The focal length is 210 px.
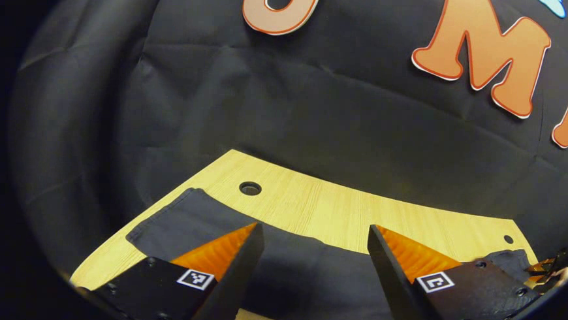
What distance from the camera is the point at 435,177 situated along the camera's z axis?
48.8cm

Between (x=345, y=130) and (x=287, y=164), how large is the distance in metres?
0.228

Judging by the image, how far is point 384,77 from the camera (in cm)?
38.9

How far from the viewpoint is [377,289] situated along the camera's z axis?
27.5 cm

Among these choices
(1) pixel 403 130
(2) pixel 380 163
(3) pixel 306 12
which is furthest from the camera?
(2) pixel 380 163

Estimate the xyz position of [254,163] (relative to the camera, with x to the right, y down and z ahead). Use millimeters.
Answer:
(-95, 14, 661)

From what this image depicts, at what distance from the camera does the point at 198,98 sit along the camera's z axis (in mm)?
630

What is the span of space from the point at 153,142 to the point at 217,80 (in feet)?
1.169

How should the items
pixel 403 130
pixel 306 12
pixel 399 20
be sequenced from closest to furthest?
pixel 399 20, pixel 306 12, pixel 403 130

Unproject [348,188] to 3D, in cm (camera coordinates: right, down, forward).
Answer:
(20.0, 10.4, 62.7)

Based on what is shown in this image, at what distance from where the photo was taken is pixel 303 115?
21.65 inches

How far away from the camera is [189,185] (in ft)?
1.585

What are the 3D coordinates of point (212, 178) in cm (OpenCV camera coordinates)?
(-19.2, 5.9, 53.5)

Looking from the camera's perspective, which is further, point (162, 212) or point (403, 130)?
point (403, 130)

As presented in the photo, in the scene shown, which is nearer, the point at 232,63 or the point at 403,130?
the point at 403,130

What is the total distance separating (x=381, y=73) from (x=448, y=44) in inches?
7.19

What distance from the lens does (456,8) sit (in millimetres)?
211

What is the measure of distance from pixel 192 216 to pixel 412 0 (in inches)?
27.36

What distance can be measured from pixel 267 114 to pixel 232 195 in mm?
278

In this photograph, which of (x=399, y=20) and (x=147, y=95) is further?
(x=147, y=95)

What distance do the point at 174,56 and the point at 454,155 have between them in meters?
0.899

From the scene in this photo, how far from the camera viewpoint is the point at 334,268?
32.6 cm

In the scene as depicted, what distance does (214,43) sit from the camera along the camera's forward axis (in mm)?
510
